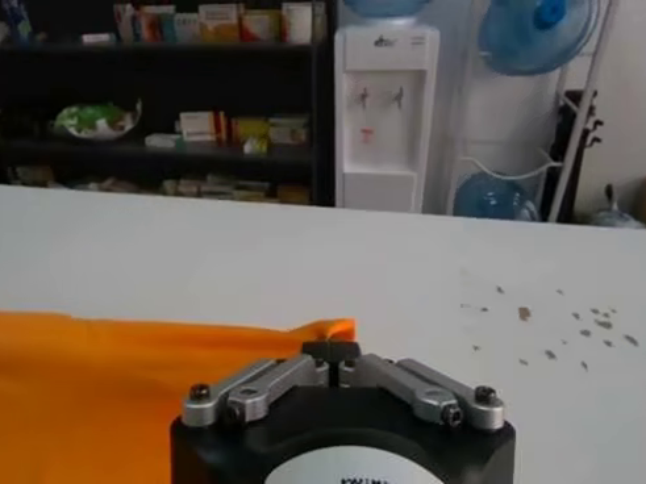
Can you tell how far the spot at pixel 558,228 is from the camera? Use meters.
From the viewpoint of this photo, the spot at pixel 558,228 is 0.45 m away.
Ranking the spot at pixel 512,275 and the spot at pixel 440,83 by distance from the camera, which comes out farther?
Between the spot at pixel 440,83 and the spot at pixel 512,275, the one that lies farther from the camera is the spot at pixel 440,83.
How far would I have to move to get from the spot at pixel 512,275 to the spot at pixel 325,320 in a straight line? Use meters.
As the crow flies, the spot at pixel 512,275 to the spot at pixel 325,320 is 0.17 m.
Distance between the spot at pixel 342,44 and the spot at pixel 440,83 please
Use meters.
The estimated distance from the spot at pixel 440,83 to the spot at pixel 342,44 is 0.48 m.
